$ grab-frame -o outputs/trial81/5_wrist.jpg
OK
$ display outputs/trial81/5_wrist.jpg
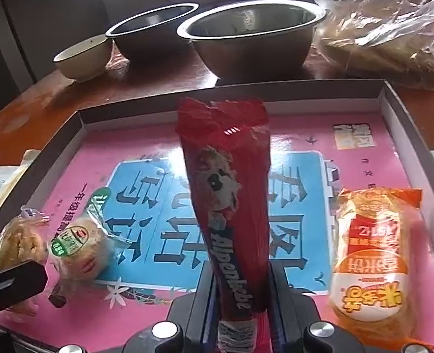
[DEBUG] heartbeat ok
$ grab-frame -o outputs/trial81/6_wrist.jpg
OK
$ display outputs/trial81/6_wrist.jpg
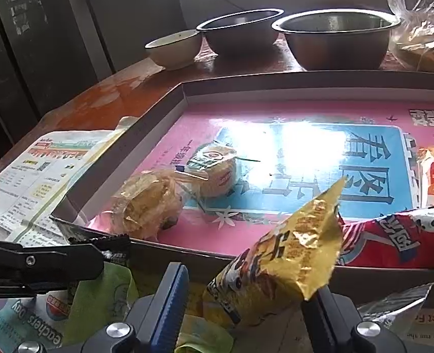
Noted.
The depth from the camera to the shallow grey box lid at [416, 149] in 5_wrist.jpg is 6.8 in.
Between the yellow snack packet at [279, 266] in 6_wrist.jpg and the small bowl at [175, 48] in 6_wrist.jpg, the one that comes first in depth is the yellow snack packet.
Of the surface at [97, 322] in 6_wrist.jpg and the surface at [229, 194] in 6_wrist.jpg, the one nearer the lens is the surface at [97, 322] in 6_wrist.jpg.
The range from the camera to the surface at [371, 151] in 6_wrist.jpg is 8.6 in.
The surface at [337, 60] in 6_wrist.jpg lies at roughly 13.0 in from the camera.
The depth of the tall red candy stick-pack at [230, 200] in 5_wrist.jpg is 3.6 in.
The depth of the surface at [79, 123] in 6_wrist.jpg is 18.9 in.
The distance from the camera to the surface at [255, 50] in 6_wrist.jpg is 20.6 in.
